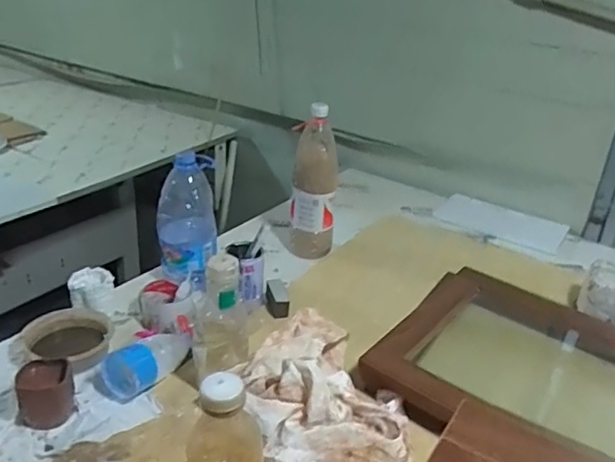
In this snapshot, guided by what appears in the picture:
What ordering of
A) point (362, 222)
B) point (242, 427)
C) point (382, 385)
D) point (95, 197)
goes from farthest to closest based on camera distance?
1. point (95, 197)
2. point (362, 222)
3. point (382, 385)
4. point (242, 427)

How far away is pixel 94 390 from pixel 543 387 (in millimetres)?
1152

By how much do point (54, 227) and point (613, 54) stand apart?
1908 millimetres

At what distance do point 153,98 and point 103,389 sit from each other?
1.337 metres

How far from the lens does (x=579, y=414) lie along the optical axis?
1.512 m

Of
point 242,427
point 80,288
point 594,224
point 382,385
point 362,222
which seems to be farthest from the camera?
point 362,222

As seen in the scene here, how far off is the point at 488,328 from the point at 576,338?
0.215 m

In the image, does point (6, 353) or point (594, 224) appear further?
point (594, 224)

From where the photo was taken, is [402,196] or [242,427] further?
[402,196]

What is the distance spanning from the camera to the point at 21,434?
720mm

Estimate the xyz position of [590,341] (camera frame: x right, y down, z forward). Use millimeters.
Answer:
(693, 272, 1402)

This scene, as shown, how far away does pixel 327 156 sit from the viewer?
3.692 feet

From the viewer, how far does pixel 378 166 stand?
1.789m

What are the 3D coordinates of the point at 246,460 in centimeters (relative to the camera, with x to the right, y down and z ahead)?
(-5.7, 21.4, 53.2)

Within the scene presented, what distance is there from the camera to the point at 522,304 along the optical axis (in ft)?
3.420

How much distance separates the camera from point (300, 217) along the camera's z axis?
118.3cm

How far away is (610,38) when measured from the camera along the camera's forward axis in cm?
183.2

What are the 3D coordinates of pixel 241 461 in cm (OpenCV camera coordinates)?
(-6.1, 21.3, 52.9)

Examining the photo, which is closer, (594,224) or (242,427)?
(242,427)

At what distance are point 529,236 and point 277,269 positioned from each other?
1.992ft

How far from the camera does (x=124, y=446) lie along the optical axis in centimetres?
70.8

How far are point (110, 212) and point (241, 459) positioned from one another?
1539 millimetres

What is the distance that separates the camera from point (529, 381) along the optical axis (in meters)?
1.477
